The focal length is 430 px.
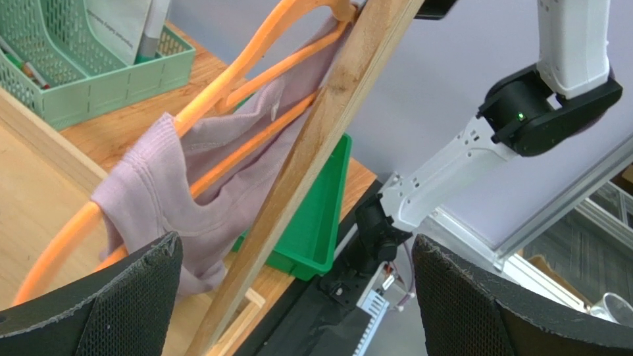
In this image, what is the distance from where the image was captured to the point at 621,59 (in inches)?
27.86

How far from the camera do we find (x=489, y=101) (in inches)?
22.09

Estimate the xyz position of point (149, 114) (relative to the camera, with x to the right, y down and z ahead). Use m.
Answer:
(-0.321, -0.123, 0.808)

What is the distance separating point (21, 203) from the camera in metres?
0.577

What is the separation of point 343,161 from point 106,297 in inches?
30.91

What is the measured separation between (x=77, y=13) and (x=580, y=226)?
3125 millimetres

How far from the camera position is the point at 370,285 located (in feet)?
2.410

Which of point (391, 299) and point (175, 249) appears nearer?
point (175, 249)

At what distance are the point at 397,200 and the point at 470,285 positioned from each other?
0.550 meters

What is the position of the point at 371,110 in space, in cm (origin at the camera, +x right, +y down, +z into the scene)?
(11.9, -14.9, 95.0)

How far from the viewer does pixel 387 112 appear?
36.98 inches

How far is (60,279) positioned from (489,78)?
30.71 inches

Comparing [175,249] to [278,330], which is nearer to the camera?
[175,249]

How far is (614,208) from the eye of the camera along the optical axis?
2.927m

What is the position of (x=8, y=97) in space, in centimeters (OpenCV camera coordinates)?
(-47.3, -12.4, 63.0)

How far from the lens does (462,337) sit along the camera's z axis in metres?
0.104

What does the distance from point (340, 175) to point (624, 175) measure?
363.0 cm

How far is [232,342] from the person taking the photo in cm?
52.5

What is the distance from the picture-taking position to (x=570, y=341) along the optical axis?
6.4 cm

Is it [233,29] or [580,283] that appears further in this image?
[580,283]

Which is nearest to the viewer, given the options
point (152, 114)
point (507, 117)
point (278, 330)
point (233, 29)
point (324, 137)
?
point (324, 137)

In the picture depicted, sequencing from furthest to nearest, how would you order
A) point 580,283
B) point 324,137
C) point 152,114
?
point 580,283 → point 152,114 → point 324,137

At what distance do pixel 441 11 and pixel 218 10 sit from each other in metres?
0.828
